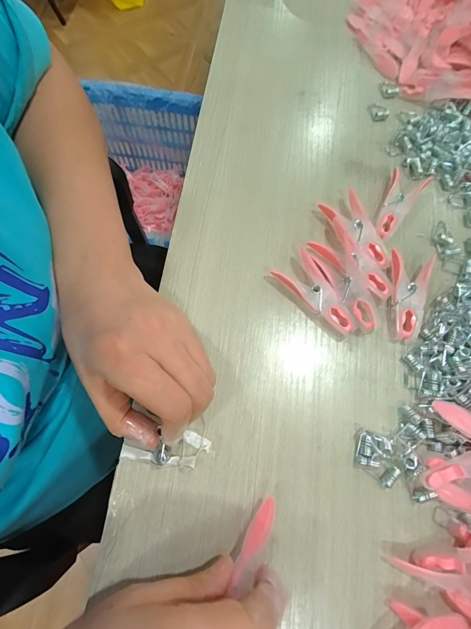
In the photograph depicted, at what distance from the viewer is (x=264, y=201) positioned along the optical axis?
0.29 m

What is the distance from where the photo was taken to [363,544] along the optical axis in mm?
196

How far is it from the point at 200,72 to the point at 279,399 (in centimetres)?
139.6

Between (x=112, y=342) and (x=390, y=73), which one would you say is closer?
(x=112, y=342)

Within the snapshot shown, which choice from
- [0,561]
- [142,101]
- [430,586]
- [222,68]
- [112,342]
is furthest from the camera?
[142,101]

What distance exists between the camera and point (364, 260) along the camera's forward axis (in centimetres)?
26.1

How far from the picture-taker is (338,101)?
13.13 inches

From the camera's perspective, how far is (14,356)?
0.530 feet

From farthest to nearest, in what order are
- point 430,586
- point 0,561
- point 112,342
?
point 0,561, point 430,586, point 112,342

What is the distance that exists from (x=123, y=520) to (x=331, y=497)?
139mm

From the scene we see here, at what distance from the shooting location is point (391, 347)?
247 millimetres

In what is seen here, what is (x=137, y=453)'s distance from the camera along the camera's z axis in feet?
0.67

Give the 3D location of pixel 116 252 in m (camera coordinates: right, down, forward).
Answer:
(-0.081, -0.042, 0.207)

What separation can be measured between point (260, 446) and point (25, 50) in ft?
1.05

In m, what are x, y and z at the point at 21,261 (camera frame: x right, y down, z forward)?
(-0.118, -0.029, 0.166)

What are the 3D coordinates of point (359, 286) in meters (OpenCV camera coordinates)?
(0.100, -0.022, 0.250)

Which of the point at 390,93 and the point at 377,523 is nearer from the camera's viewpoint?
the point at 377,523

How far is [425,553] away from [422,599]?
0.092 feet

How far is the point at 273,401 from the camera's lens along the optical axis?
22.4cm

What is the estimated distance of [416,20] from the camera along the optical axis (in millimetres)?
368

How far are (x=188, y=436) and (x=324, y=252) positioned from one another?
182 mm

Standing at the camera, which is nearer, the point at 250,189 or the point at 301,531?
the point at 301,531

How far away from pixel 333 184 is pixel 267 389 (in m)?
0.21
